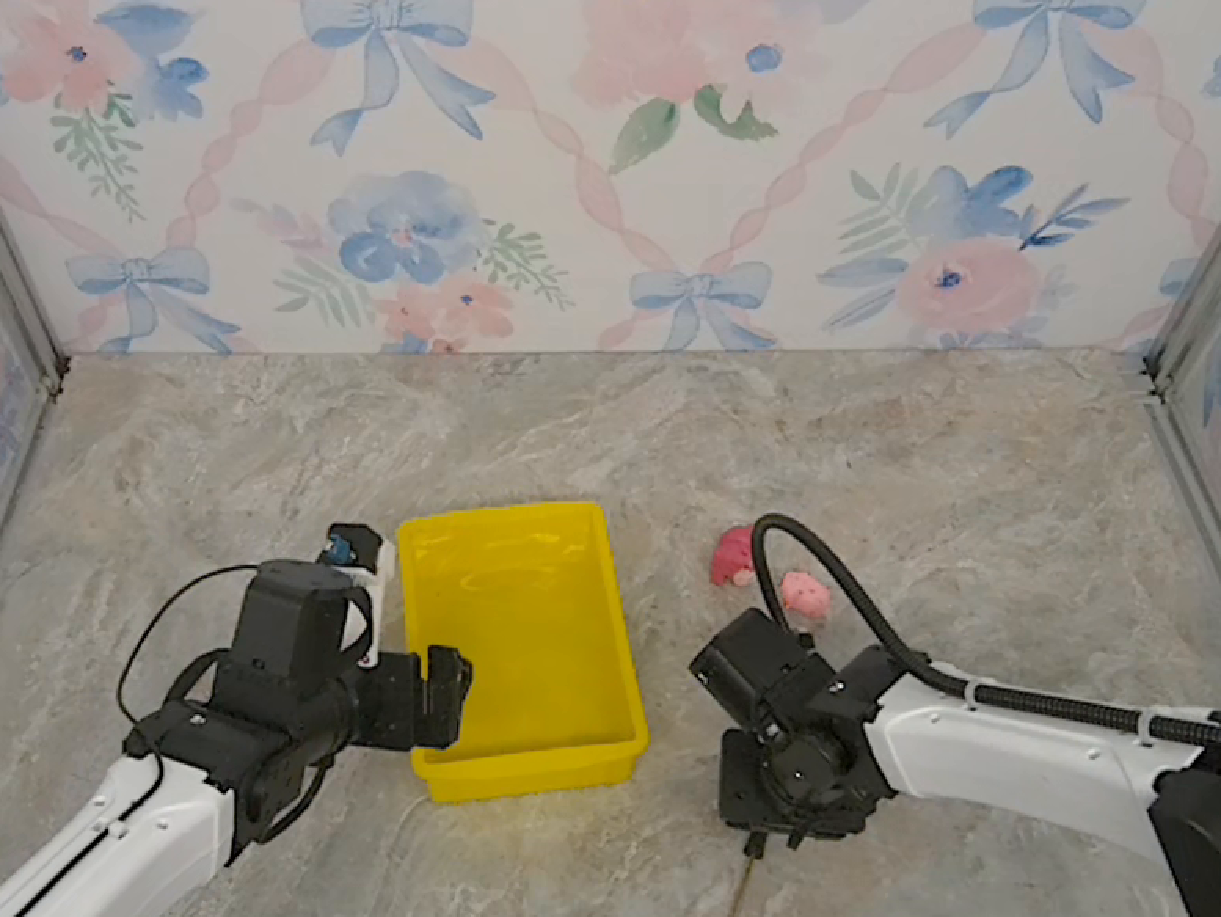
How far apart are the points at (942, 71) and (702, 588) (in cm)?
49.4
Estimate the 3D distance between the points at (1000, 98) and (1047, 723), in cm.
66.4
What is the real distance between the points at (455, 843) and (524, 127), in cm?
61.6
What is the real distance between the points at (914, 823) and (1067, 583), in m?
0.292
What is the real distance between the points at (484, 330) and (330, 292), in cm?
16.3
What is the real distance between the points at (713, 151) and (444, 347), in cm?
35.5
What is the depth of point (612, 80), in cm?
101.9
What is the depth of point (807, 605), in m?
1.017
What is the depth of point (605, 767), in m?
0.902
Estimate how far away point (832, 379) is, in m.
1.214
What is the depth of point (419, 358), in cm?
124.1
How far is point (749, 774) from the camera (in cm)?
83.6
